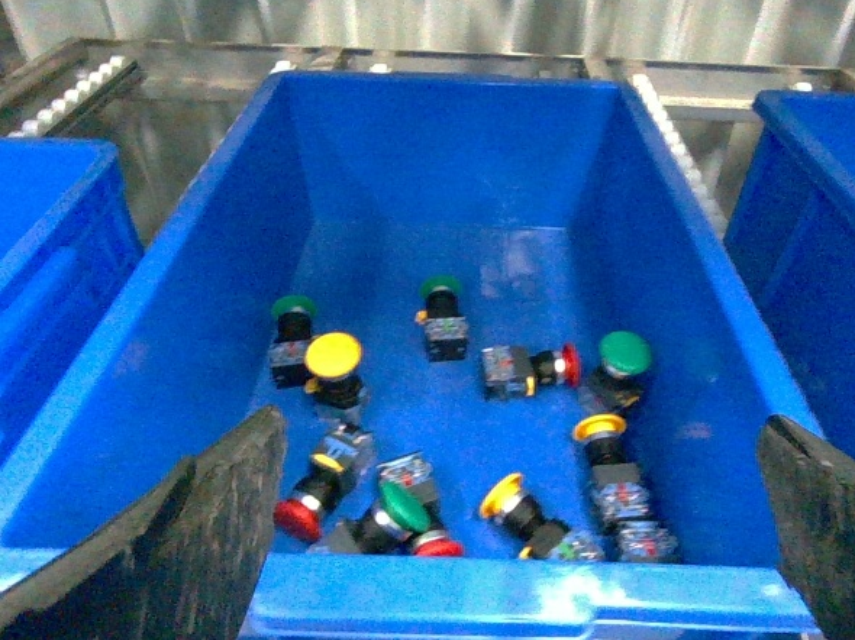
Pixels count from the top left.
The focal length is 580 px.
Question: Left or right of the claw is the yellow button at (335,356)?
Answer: Left.

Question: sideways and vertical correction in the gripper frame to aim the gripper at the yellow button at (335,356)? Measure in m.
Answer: Left by 0.103 metres and down by 0.179 metres.

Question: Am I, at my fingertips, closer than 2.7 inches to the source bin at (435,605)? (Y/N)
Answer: N.

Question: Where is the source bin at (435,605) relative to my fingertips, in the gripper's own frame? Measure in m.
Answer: Left by 0.018 metres, down by 0.118 metres and forward by 0.041 metres.

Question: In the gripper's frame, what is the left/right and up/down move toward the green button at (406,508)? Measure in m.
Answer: Left by 0.042 metres and down by 0.207 metres.

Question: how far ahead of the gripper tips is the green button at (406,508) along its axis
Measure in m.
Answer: Approx. 0.157 metres.

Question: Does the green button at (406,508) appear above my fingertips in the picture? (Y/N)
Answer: N.

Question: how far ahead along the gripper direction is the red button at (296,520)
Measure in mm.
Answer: Approx. 159 millimetres.

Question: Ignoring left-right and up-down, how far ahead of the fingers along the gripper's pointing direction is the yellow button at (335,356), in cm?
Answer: Approx. 27.3 centimetres.

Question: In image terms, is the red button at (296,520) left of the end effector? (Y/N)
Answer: Y.

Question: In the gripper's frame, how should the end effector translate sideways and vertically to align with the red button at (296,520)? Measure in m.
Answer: Left by 0.110 metres and down by 0.219 metres.

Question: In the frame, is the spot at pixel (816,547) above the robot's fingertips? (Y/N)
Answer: N.

